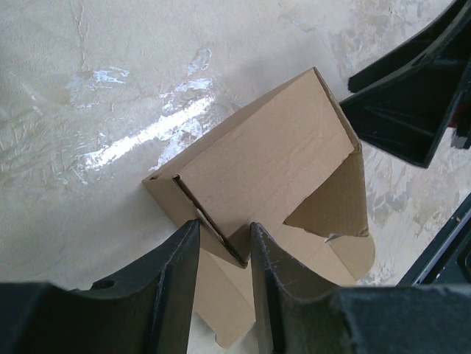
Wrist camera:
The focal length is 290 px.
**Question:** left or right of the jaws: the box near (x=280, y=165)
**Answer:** For the box, it's right.

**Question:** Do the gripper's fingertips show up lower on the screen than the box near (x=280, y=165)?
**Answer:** Yes.

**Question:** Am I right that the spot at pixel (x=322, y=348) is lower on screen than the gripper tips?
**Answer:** Yes.

